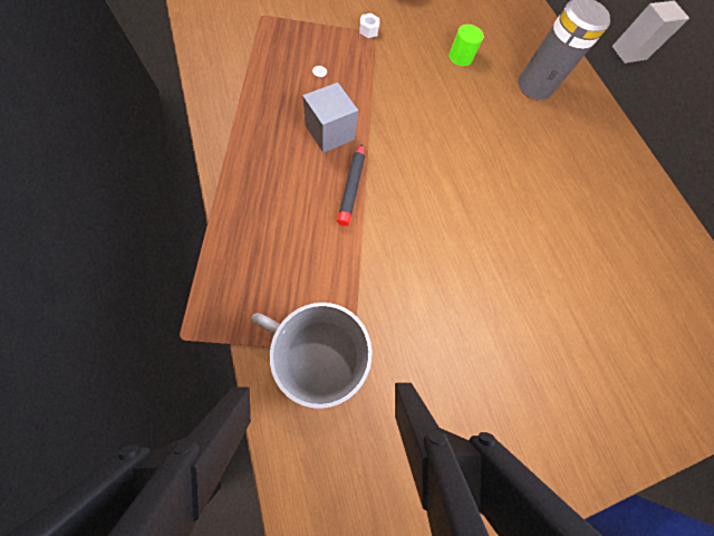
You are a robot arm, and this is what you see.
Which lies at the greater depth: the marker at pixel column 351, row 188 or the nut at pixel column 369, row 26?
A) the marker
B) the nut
B
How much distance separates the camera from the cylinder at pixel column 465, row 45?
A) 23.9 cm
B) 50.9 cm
B
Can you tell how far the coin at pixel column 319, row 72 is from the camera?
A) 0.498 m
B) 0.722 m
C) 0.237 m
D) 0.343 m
A
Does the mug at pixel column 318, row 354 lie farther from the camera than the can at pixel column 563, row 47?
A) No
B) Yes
A
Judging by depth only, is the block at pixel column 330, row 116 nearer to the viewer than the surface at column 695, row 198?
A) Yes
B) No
A
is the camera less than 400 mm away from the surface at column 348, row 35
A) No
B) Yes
A
